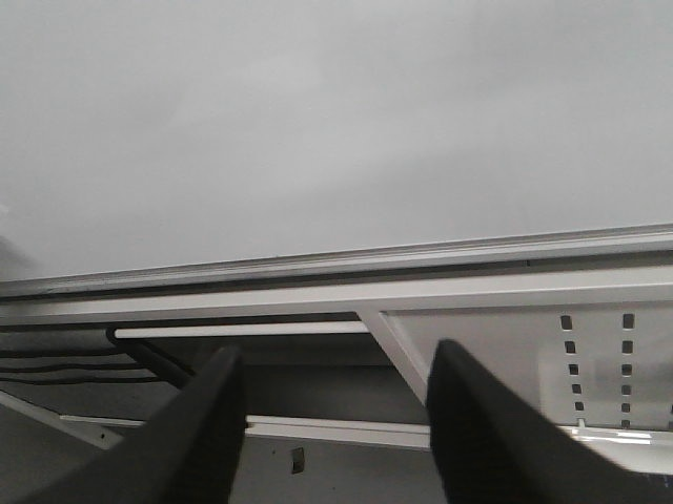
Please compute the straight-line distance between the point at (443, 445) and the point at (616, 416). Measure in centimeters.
48.6 cm.
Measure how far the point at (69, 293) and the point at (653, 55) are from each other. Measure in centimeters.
49.2 cm.
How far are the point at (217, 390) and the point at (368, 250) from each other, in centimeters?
25.4 cm.
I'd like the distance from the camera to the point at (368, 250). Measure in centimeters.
34.1 cm.
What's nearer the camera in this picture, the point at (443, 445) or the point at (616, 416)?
The point at (443, 445).
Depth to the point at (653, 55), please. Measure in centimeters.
20.5 cm.
